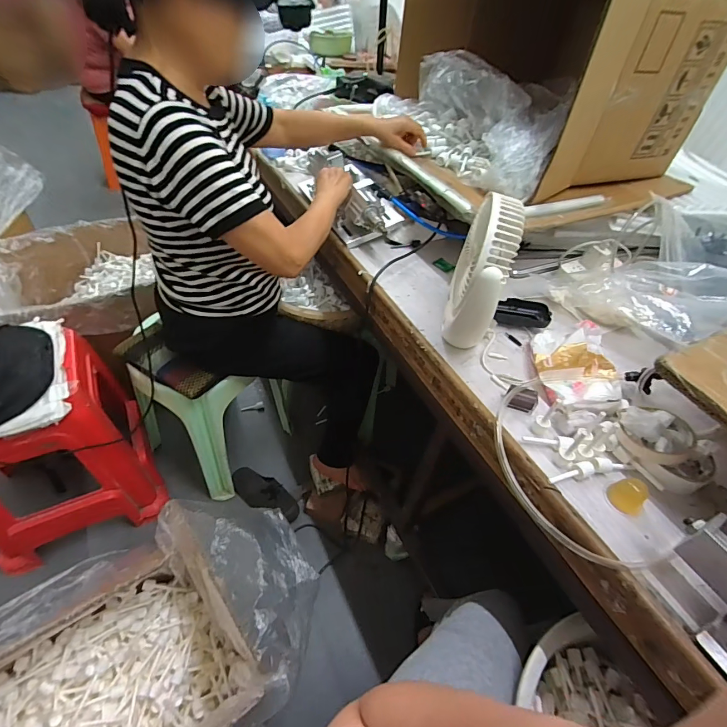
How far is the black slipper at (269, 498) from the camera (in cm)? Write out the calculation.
Edges: (232, 480), (300, 508)
True span across the view ≈ 21.2 cm
Span in the image = √((300 − 232)² + (508 − 480)²) = 74 px
Focal length ≈ 400 px
Distance = focal length × true span ÷ span in the image = 400 × 21.2 ÷ 74 = 114.6 cm
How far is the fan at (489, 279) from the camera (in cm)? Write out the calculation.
Edges: (509, 197), (455, 348)
True span across the view ≈ 23.8 cm
Span in the image = √((509 − 455)² + (348 − 197)²) = 160 px
Distance = focal length × true span ÷ span in the image = 400 × 23.8 ÷ 160 = 59.5 cm
